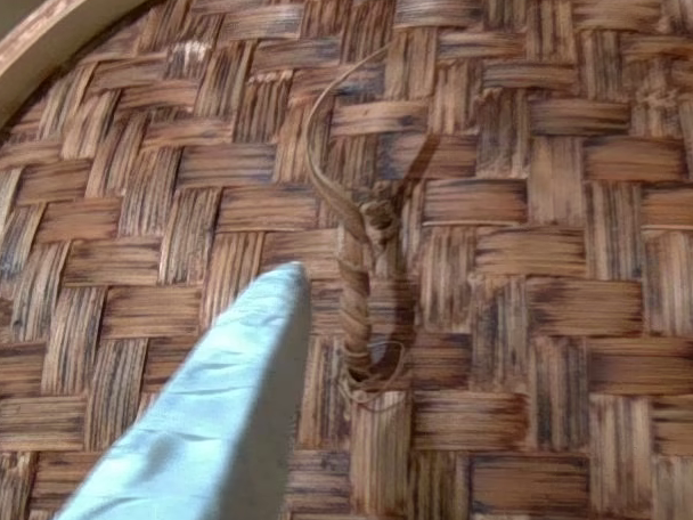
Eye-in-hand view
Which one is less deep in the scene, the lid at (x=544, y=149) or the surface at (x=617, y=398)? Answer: The surface at (x=617, y=398).
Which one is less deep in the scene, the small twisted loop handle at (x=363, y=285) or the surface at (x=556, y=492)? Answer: The surface at (x=556, y=492).
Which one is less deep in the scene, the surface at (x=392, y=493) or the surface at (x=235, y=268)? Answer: The surface at (x=392, y=493).
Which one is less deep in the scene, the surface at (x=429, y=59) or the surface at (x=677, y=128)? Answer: The surface at (x=677, y=128).
